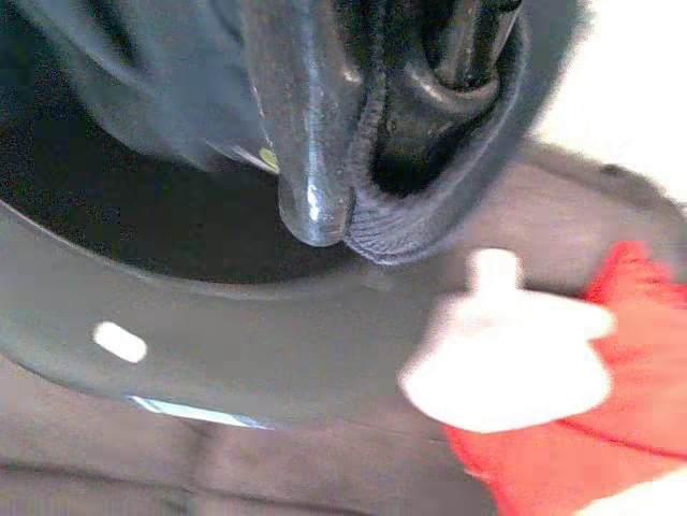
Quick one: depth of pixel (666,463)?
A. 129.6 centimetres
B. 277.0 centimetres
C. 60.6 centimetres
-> C
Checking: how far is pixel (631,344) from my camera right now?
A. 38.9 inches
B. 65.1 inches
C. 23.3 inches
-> C
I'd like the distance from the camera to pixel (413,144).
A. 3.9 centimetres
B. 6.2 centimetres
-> B
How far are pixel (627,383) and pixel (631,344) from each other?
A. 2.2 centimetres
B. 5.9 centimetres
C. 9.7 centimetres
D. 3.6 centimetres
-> B
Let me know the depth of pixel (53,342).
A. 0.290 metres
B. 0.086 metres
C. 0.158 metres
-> A
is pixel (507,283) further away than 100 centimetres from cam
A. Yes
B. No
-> B
